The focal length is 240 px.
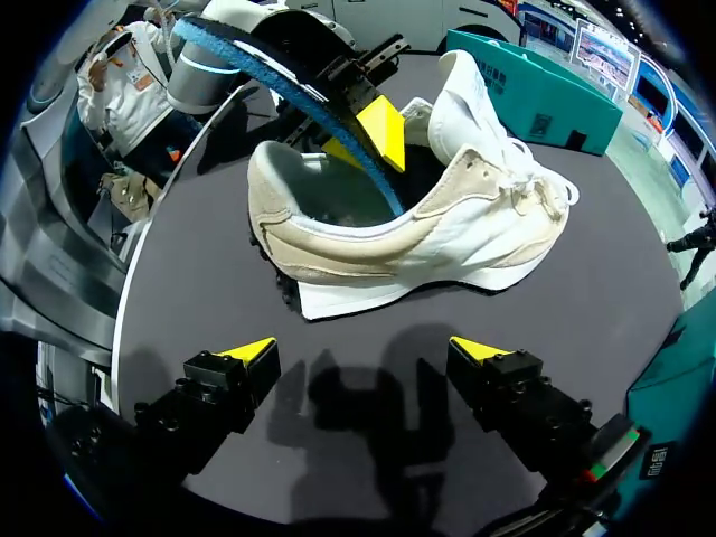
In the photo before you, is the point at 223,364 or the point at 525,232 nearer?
the point at 223,364

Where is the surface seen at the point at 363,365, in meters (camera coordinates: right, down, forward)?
(0.000, 0.079, 0.162)

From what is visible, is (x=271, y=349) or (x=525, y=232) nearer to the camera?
(x=271, y=349)

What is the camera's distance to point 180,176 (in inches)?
12.94

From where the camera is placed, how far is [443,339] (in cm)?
16.5

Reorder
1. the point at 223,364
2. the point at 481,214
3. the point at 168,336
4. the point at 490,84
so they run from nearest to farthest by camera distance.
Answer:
1. the point at 223,364
2. the point at 481,214
3. the point at 168,336
4. the point at 490,84

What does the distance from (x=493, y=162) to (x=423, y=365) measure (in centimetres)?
14.1

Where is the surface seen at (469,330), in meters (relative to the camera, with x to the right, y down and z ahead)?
(0.083, 0.057, 0.166)

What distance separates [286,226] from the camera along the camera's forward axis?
0.366 ft

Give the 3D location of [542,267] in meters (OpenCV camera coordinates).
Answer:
(0.175, 0.010, 0.184)

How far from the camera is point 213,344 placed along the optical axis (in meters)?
0.175

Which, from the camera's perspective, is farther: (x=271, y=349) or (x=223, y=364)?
(x=271, y=349)

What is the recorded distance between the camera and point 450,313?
0.175 meters

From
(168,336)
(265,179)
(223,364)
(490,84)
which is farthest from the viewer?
(490,84)

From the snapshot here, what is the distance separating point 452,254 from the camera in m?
0.130

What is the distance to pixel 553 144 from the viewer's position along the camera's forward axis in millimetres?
289

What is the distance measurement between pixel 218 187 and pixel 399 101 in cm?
34.1

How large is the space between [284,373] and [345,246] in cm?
11.7

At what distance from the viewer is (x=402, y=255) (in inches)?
4.95

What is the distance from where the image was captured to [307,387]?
15.5 cm

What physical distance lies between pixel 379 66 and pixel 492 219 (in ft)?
0.452

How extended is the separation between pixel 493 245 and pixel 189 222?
0.345m

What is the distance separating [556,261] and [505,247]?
0.113 m
